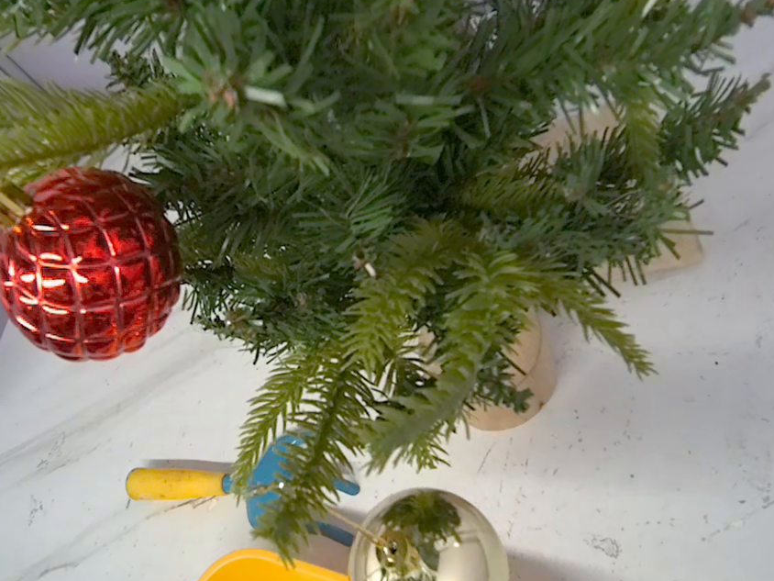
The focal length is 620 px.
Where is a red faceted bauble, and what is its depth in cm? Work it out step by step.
Position in the image: (86, 268)
Endpoints: (45, 348), (133, 183)
Size in pixels = √((133 − 45)² + (348 − 183)²) = 187 px
Physical size ≈ 5.5 cm
Depth = focal length × physical size / size in pixels = 620 × 5.5 / 187 = 18.2 cm
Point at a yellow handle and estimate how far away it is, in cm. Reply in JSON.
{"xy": [147, 483], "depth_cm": 53.0}
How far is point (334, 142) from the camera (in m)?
0.15
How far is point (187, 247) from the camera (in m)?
0.23
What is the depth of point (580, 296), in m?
0.20
